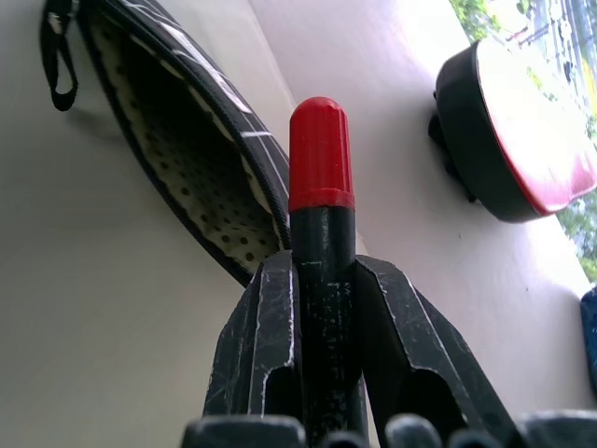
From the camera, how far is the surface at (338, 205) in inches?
~4 inches.
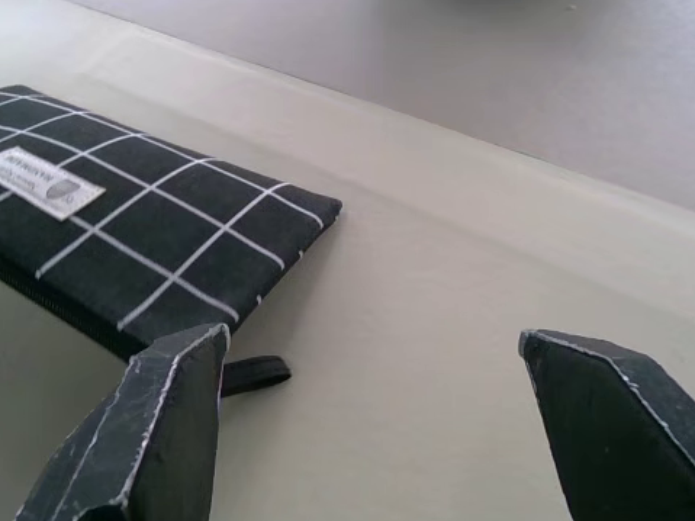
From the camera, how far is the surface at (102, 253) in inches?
~8 inches.
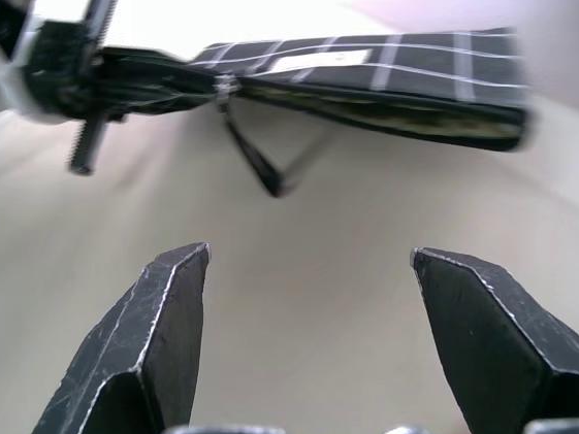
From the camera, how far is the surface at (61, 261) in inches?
~10 inches.
